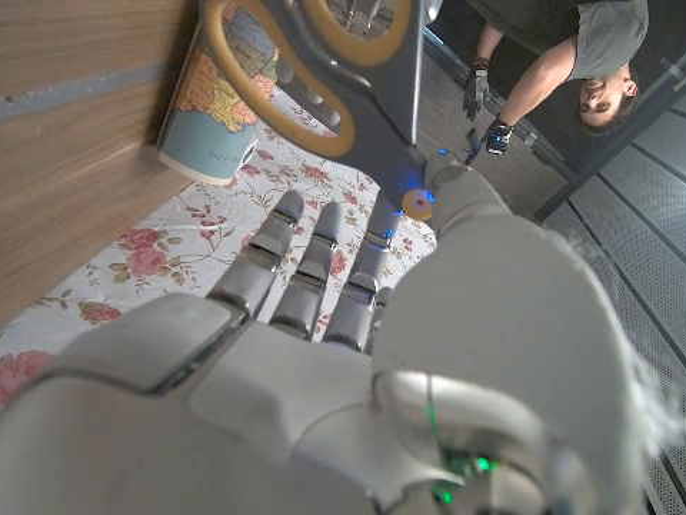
Guess how far pixel x=488, y=291 is from the lens.
Answer:
5.8 centimeters
Depth reading at pixel x=89, y=275?
Answer:
50.9 centimeters
depth of pixel x=449, y=86 relative to pixel x=199, y=262, how much more
Answer:
113.2 centimeters
Would you say pixel x=52, y=331 or pixel x=652, y=86 is farther from the camera?
Answer:
Pixel x=652, y=86
What's the depth of pixel x=585, y=138 in this frame?
Answer:
171.1 centimeters
